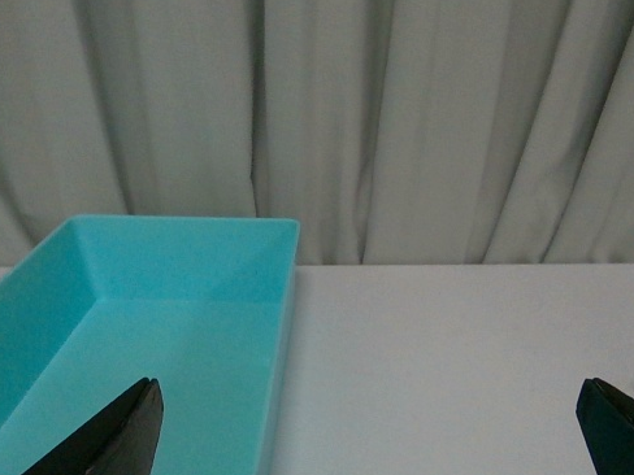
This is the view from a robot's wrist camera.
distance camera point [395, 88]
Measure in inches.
About 21.1 in.
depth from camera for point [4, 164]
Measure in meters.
About 0.577 m.
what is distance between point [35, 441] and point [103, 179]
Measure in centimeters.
About 28.3 cm.
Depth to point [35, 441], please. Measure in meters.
About 0.394 m.
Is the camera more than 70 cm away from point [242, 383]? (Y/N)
N.
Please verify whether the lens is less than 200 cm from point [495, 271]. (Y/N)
Y.
